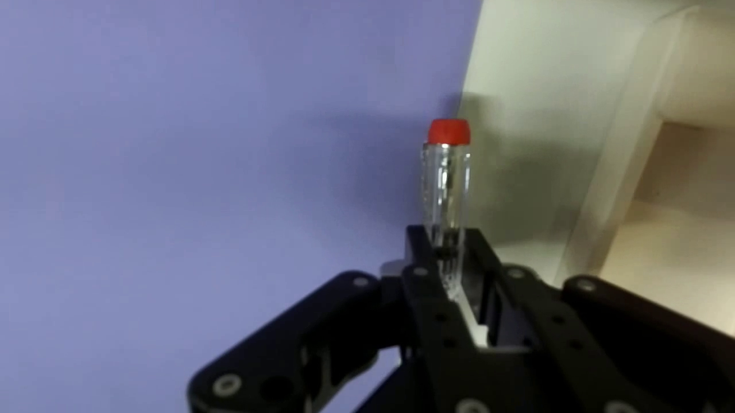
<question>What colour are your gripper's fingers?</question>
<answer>Black</answer>
<question>Find the depth of the point at column 207, row 230. I need it in centimetres.</question>
<answer>From the lens, the point at column 207, row 230 is about 20.1 centimeters away.</answer>
<question>I'd like the distance from the camera to the spot seen at column 617, row 178. I need it in centimetres.</question>
<answer>From the viewpoint of this photo, the spot seen at column 617, row 178 is 16.1 centimeters away.</answer>
<question>Range to the point at column 57, row 148? I need it in centimetres.</question>
<answer>From the viewpoint of this photo, the point at column 57, row 148 is 19.5 centimeters away.</answer>
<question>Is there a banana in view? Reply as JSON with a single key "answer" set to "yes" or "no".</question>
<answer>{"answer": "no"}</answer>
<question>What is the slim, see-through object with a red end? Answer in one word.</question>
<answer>Pen</answer>
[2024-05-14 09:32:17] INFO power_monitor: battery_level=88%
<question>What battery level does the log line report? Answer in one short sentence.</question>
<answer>The log reports a battery level of 88%.</answer>
